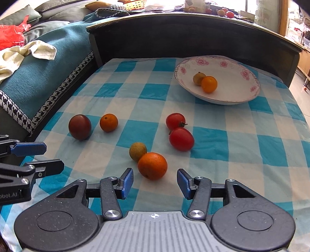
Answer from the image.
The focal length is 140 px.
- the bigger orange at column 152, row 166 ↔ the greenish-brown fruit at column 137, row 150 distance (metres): 0.03
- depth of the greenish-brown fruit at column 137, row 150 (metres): 0.18
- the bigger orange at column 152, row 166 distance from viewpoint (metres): 0.16
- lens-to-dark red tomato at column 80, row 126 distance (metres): 0.20
